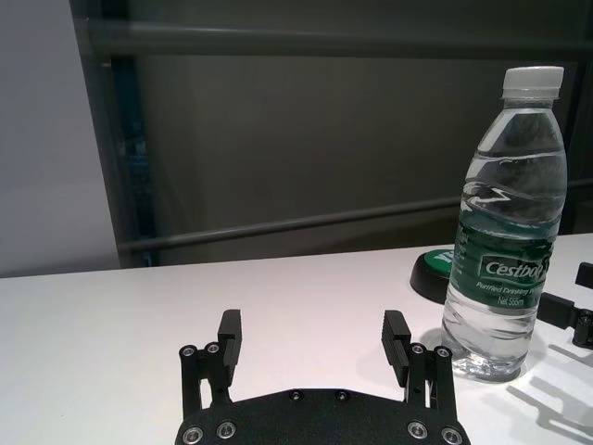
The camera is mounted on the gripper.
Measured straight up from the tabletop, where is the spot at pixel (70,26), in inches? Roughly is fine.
12 in

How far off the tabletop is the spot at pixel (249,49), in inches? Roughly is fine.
12 in

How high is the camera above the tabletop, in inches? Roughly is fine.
8 in

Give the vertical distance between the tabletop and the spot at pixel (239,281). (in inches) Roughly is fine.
0 in

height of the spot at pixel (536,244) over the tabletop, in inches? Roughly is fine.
5 in

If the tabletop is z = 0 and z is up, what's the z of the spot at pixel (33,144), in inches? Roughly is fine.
7 in

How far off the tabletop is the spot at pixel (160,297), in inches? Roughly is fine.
0 in

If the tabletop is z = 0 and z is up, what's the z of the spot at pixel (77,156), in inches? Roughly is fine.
6 in

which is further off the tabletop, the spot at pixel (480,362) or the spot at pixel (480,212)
the spot at pixel (480,212)

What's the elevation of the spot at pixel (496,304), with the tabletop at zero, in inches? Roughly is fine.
3 in

